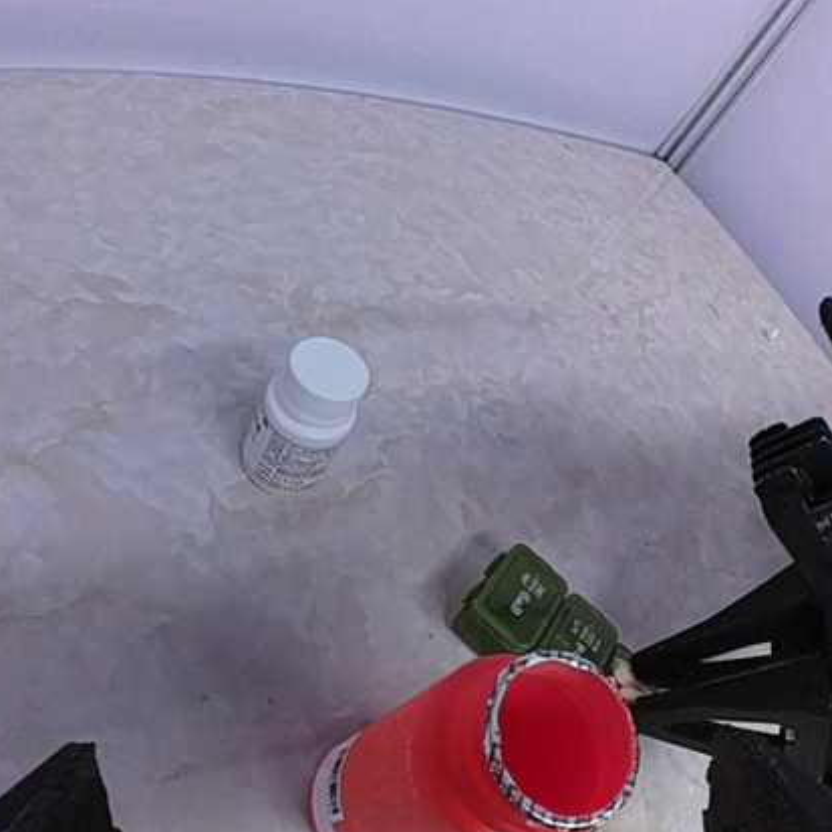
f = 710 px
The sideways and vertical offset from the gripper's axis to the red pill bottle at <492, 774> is 0.018 m to the right and 0.032 m down.
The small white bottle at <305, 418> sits 0.159 m from the gripper's fingertips.
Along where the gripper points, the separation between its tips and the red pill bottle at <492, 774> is 0.025 m.
